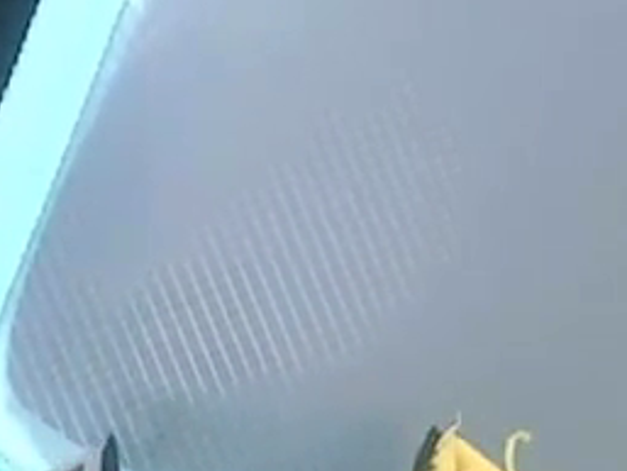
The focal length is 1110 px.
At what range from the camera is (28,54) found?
0.503 feet

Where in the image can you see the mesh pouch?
[511,169]

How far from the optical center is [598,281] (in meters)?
0.161

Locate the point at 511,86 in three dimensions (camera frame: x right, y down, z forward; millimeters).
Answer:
(28, -21, 164)

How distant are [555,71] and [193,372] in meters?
0.068

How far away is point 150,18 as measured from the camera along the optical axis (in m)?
0.157

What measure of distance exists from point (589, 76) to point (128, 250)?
71 millimetres

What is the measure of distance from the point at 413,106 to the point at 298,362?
0.132 ft

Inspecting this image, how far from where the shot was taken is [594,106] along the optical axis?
0.543 feet

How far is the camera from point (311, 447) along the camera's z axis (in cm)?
14.9

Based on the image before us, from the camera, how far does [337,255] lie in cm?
15.6

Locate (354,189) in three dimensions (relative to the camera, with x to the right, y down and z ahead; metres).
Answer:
(0.006, -0.006, 0.158)

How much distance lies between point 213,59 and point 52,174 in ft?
0.093

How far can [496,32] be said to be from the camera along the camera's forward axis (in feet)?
0.542

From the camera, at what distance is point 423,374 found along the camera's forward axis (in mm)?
154
